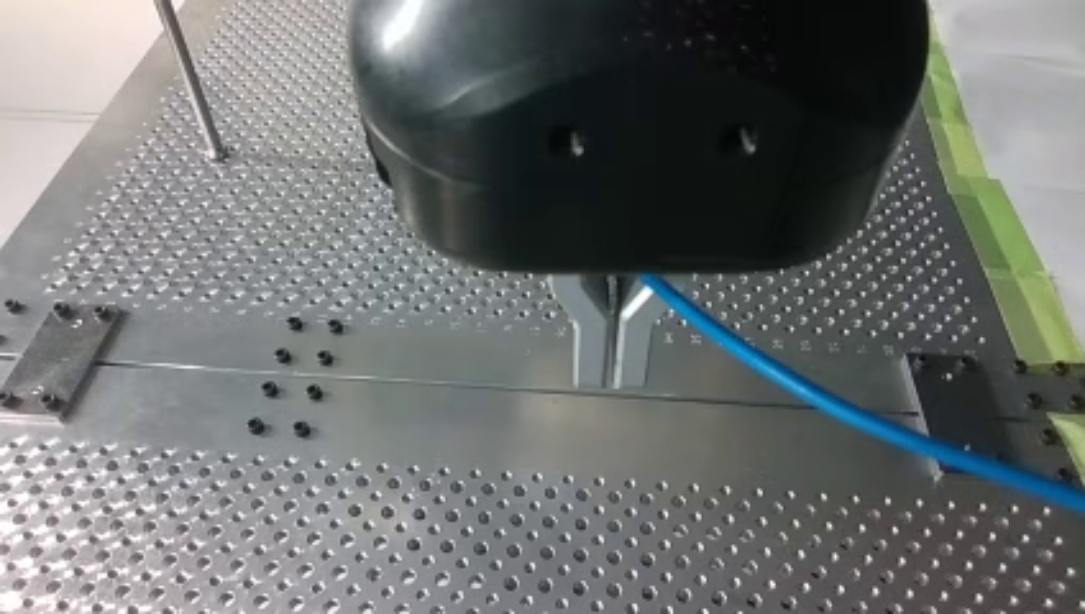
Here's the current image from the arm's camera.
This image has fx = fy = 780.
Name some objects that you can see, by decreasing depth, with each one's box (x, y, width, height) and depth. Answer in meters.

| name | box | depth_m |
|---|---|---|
| metal rod | [154, 0, 71, 161] | 0.695 |
| metal bracket plate | [0, 302, 123, 118] | 0.535 |

